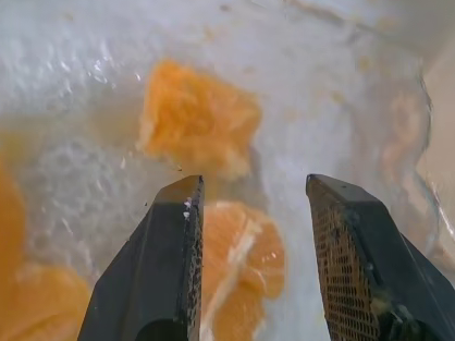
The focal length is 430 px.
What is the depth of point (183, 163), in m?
0.170
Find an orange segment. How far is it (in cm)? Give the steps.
Position in the image: (200, 121)
Opposite edges: (144, 102), (250, 140)
Size in the image = sqrt((250 - 144)^2 + (140 - 102)^2) = 113 px
Actual size: about 4.4 cm
Distance = focal length * actual size / size in the image = 430 * 4.4 / 113 = 16.7 cm
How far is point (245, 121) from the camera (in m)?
0.166
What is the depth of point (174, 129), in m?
0.160
